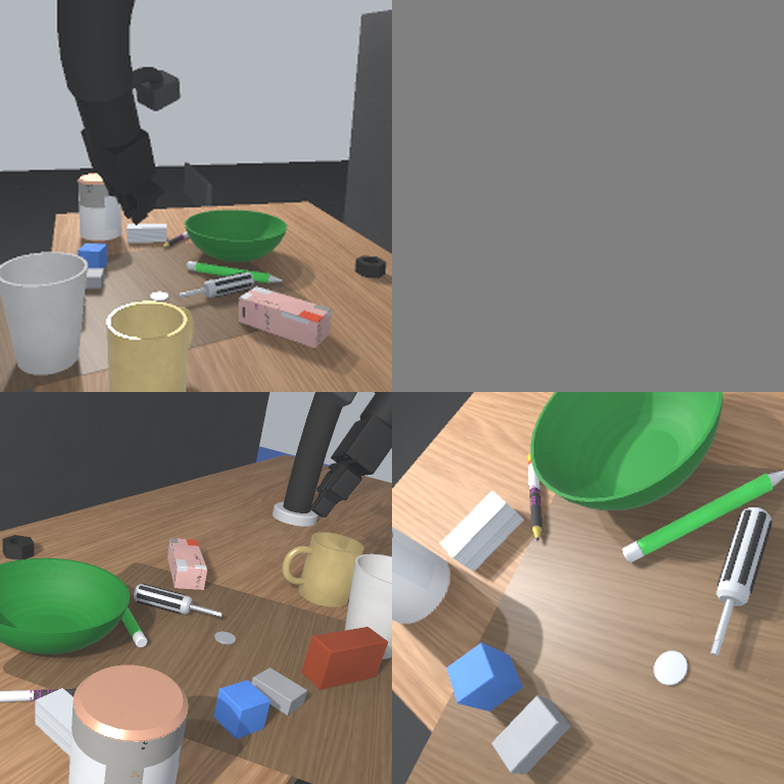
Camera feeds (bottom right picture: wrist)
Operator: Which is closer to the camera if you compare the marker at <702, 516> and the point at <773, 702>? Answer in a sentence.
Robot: The point at <773, 702> is the nearer one.
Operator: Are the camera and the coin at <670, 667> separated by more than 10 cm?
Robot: Yes.
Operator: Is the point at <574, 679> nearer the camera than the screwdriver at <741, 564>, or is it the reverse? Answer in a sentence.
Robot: The screwdriver at <741, 564> is closest.
